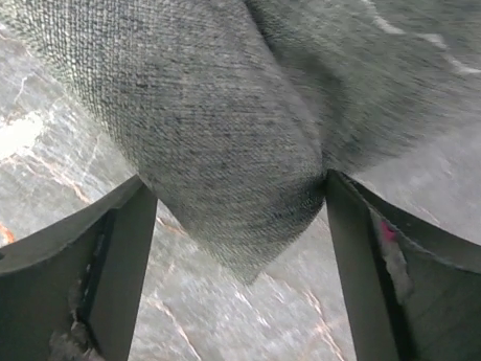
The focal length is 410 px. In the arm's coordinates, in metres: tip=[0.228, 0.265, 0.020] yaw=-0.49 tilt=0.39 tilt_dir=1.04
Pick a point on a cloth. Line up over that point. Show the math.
Cloth: pixel (265, 29)
Spot straight below the gripper: (240, 179)
Offset right in the picture: about 0.008 m
Offset up in the picture: about 0.053 m
Picture right, in the arm's axes = (cos(yaw), sin(yaw)) = (cos(-0.49), sin(-0.49)) = (0.882, -0.471)
Picture up, in the arm's axes = (-sin(yaw), cos(yaw)) = (0.471, 0.882)
Move = offset right * picture right + offset up * picture up = 0.008 * (0.882, -0.471) + 0.053 * (0.471, 0.882) = (0.032, 0.043) m
New position = tip + move = (0.228, 0.265) + (0.032, 0.043) = (0.260, 0.308) m
Distance to move = sqrt(0.032^2 + 0.043^2) = 0.054 m
Lined up before moving (within 0.02 m)? 0.054 >= 0.02, so no
